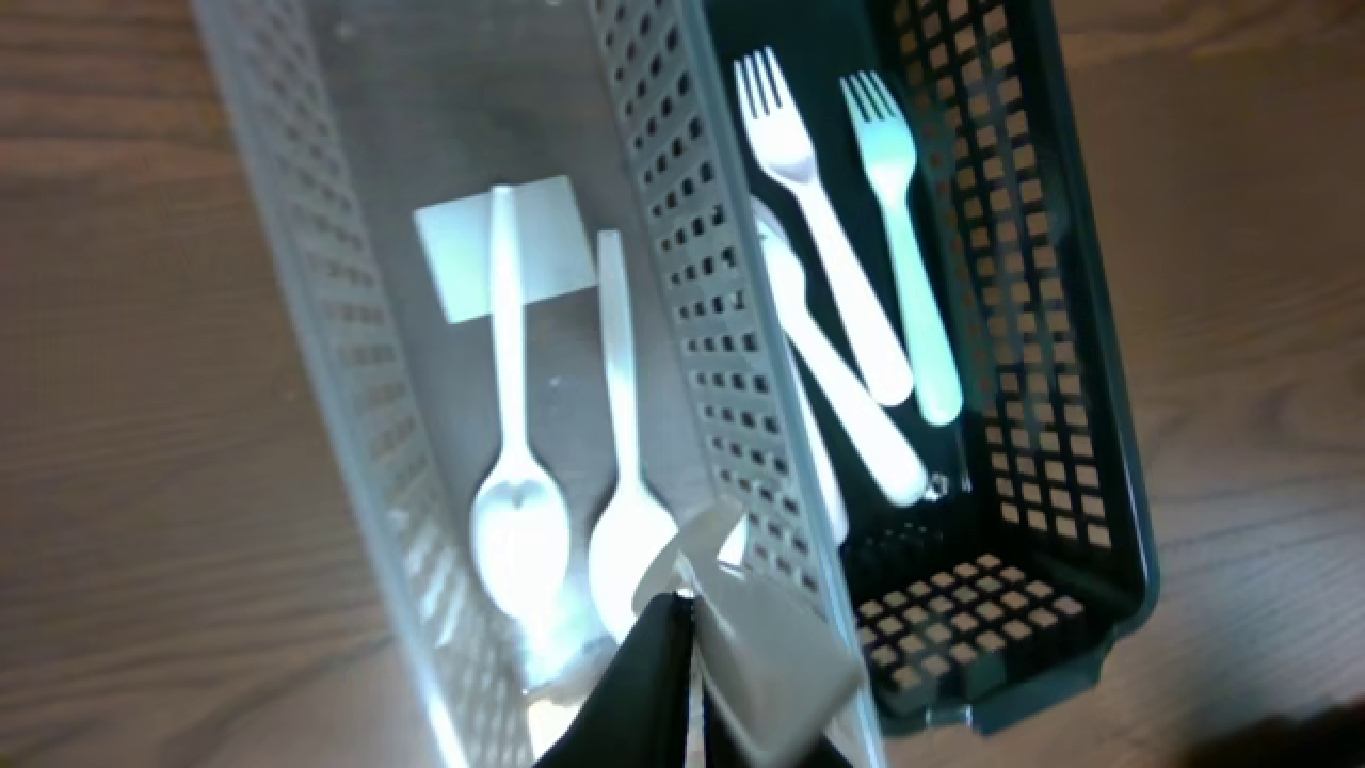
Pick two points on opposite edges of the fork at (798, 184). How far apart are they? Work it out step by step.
True size ≈ 15.9 cm
Endpoints: (743, 57), (894, 403)
Size in the image = √((894 − 743)² + (403 − 57)²) = 378 px
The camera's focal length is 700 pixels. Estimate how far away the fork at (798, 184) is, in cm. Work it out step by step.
Depth = focal length × true size ÷ size in the image = 700 × 15.9 ÷ 378 = 29.4 cm
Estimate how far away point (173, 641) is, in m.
0.248
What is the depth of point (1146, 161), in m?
0.347
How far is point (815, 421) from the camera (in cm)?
30.0
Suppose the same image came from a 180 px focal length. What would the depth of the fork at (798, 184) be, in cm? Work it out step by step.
Depth = focal length × true size ÷ size in the image = 180 × 15.9 ÷ 378 = 7.6 cm
